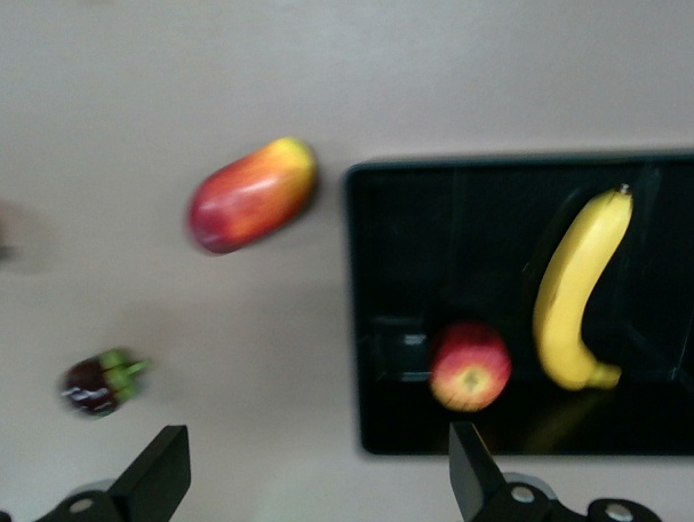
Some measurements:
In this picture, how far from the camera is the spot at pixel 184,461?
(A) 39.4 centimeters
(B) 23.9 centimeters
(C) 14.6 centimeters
C
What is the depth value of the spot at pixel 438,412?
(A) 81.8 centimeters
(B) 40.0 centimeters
B
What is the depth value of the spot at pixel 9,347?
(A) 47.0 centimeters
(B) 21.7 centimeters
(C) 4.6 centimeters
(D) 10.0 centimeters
A
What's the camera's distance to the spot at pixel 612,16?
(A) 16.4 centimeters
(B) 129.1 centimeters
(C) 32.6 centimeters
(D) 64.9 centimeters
C
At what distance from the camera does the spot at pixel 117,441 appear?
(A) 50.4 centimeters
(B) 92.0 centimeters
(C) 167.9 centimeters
A
